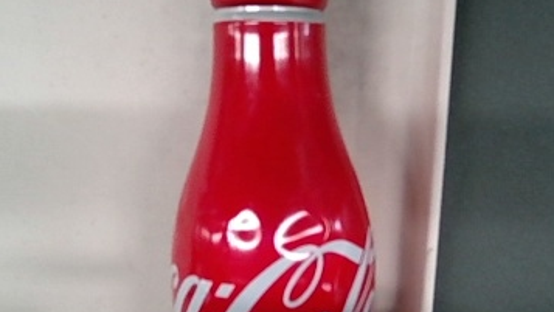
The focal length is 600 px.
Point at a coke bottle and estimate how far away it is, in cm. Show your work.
Pixel: (273, 295)
Edge pixels: (176, 225), (368, 225)
Size in pixels = 368 - 176 = 192 px
Physical size ≈ 4.8 cm
Depth = focal length * physical size / size in pixels = 600 * 4.8 / 192 = 15.0 cm
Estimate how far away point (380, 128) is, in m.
0.186
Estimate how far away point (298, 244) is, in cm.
13.7
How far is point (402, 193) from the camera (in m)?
0.188
